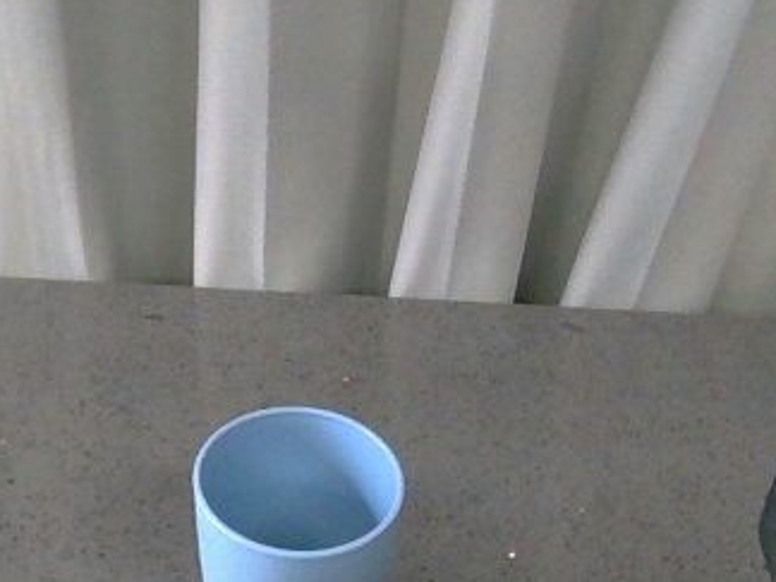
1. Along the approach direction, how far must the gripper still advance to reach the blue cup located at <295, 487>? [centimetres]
23.2 centimetres.
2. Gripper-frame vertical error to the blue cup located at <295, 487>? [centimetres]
20.0 centimetres down.
